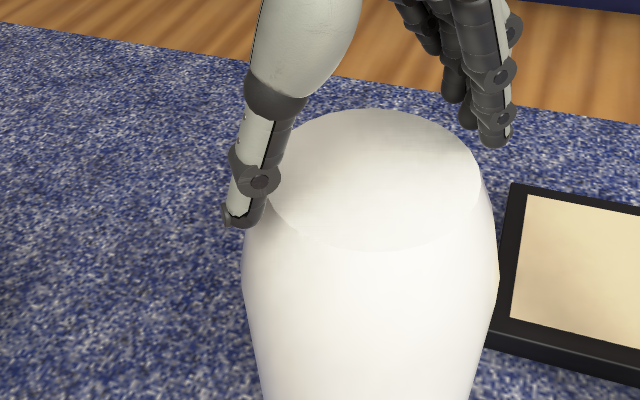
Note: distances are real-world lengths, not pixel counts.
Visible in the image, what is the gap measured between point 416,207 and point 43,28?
745 mm

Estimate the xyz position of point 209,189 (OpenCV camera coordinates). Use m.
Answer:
(-0.103, -0.010, 0.560)

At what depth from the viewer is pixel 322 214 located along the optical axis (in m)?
0.209

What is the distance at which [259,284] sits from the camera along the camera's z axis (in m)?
0.229

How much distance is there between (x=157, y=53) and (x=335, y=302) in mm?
612

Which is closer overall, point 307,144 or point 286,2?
point 286,2

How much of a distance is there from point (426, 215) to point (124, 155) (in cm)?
45.9

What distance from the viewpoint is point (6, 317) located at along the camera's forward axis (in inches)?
18.24

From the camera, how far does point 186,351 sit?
43.7 centimetres

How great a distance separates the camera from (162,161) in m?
0.592

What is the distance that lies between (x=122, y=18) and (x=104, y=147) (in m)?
0.326

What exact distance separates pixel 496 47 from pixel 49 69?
2.179 feet

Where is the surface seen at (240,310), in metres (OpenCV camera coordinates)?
(-0.061, 0.084, 0.461)

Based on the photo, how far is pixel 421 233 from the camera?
0.660ft

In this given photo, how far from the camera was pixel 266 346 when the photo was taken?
245 mm

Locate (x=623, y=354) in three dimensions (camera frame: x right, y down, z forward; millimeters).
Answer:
(201, 102, 399)

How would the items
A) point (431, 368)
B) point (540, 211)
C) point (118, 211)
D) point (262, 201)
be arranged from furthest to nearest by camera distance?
point (118, 211) > point (540, 211) > point (431, 368) > point (262, 201)

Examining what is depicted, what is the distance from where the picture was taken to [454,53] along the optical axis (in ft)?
0.753

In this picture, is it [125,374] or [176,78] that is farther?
[176,78]

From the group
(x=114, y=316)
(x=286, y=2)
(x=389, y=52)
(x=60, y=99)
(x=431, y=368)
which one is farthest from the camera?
(x=389, y=52)

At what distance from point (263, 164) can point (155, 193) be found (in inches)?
15.75

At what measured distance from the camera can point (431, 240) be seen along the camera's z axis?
0.199m
